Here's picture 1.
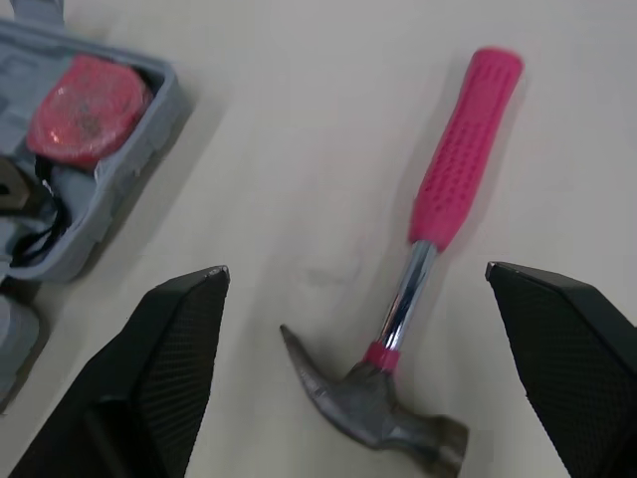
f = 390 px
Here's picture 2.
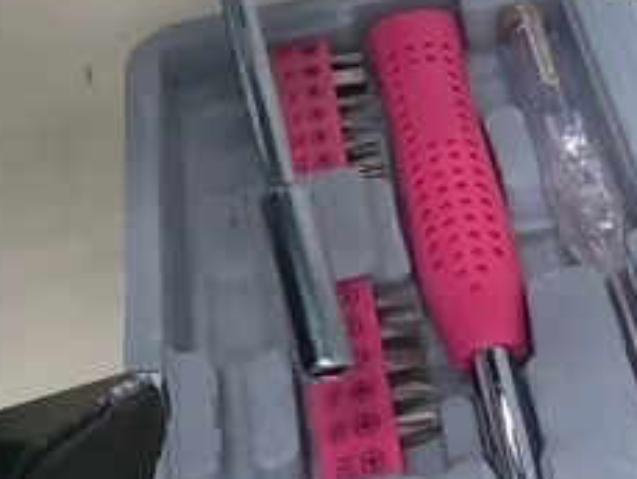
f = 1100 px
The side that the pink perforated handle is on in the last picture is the right.
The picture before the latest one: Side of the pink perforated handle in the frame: right.
